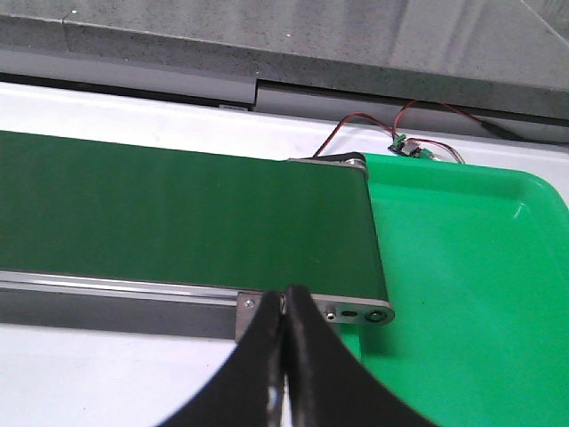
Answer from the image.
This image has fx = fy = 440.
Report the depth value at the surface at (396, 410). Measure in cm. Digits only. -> 6.3
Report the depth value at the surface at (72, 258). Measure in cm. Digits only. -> 30.7
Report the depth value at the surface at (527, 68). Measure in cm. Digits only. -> 56.6
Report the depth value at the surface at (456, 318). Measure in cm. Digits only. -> 38.4
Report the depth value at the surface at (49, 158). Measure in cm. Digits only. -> 37.3
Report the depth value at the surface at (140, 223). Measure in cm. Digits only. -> 33.6
